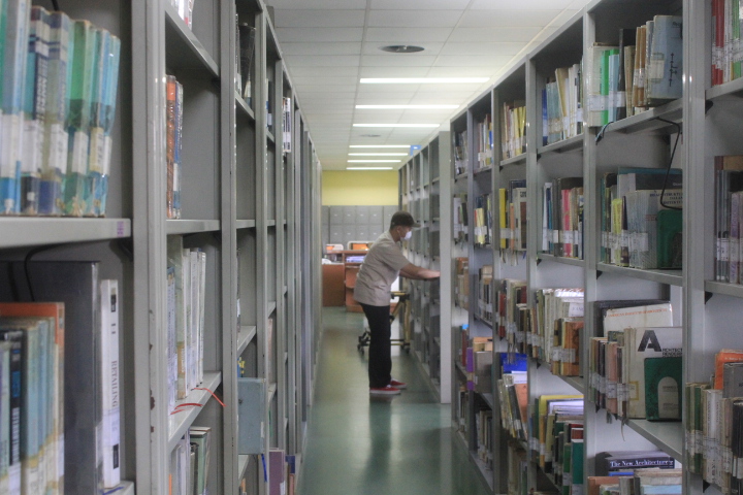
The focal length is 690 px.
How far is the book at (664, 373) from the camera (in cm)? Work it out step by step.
Endpoints: (652, 327), (652, 419)
True size ≈ 27.9 cm
Apparent size = 419 - 327 = 92 px
Depth = focal length · true size / apparent size = 690 · 27.9 / 92 = 209.2 cm
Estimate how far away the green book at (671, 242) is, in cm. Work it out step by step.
Endpoints: (669, 208), (668, 269)
True size ≈ 17.9 cm
Apparent size = √((669 - 668)² + (269 - 208)²) = 61 px
Depth = focal length · true size / apparent size = 690 · 17.9 / 61 = 202.5 cm
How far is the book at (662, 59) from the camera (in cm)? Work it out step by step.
Endpoints: (667, 15), (664, 101)
True size ≈ 23.5 cm
Apparent size = √((667 - 664)² + (101 - 15)²) = 86 px
Depth = focal length · true size / apparent size = 690 · 23.5 / 86 = 188.5 cm
